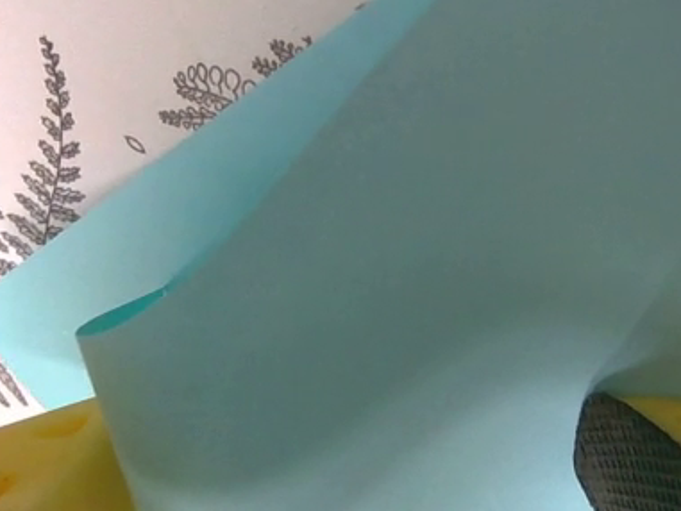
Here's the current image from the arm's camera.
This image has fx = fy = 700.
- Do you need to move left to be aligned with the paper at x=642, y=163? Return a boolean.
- False
